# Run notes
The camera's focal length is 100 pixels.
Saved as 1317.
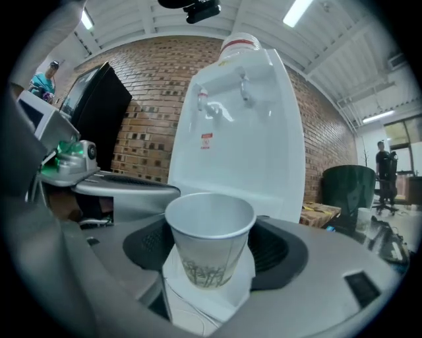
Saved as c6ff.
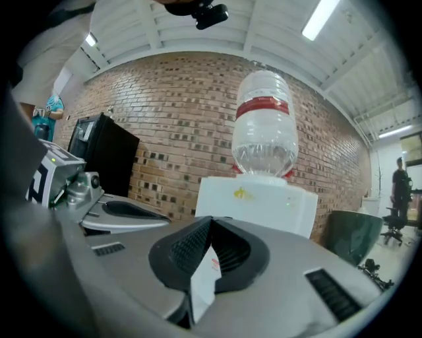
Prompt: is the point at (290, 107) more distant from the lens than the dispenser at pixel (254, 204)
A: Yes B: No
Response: A

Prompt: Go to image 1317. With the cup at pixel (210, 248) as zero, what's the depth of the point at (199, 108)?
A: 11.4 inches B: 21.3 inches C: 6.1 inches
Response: C

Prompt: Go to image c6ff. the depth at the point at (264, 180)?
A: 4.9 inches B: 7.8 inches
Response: B

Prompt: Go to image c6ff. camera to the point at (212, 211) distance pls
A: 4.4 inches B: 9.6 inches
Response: B

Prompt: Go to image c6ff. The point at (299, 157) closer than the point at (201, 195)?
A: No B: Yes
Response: A

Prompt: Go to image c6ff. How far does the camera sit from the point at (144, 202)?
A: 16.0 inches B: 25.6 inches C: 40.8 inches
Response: B

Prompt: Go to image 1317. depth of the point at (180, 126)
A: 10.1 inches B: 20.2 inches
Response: A

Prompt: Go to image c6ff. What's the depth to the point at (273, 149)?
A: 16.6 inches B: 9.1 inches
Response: B

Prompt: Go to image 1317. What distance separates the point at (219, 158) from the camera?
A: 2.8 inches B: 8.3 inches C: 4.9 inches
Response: B

